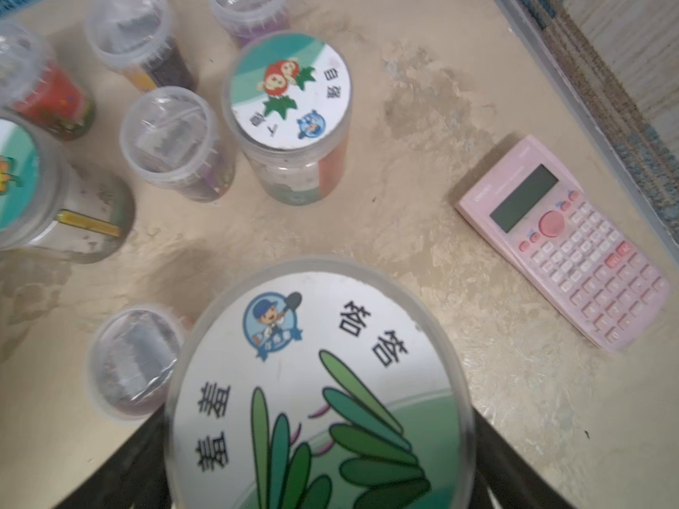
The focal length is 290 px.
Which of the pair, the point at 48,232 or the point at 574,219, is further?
the point at 574,219

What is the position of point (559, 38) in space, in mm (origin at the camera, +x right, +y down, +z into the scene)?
(232, -214, 326)

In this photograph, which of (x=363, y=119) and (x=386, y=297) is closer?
(x=386, y=297)

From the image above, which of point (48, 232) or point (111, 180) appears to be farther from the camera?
point (111, 180)

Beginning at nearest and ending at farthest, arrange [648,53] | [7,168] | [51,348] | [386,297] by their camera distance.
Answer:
[386,297], [7,168], [51,348], [648,53]

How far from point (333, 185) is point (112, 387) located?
20.9 centimetres

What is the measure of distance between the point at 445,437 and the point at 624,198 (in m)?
0.30

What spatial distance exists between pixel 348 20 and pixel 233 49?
11.8cm

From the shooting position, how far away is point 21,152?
0.529 feet

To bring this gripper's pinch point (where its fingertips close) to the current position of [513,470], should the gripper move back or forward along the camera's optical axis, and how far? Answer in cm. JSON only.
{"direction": "back", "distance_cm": 2.6}

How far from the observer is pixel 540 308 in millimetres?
245

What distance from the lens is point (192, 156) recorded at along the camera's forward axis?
194 millimetres

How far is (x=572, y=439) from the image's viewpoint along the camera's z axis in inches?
9.12

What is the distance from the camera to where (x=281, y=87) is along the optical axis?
0.18m

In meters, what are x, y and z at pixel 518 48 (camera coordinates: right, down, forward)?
(0.168, -0.181, 0.287)

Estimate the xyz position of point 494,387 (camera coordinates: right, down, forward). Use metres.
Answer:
(0.118, 0.096, 0.235)

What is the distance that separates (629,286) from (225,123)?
0.36m

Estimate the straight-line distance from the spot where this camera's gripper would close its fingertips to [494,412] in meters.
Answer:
0.20

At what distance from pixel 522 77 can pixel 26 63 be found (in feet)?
1.39

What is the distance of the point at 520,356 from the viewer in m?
0.24

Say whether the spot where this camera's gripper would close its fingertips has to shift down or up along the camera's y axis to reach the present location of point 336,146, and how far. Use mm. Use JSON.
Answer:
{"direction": "up", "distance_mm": 119}

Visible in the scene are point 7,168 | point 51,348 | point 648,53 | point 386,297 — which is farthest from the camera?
point 648,53

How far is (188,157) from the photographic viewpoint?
0.19 m

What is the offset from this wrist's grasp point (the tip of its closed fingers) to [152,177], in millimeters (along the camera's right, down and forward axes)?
(-120, -99, 90)

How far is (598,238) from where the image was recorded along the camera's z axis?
0.786 feet

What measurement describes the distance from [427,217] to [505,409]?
151 millimetres

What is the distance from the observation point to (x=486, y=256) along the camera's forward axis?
0.25 meters
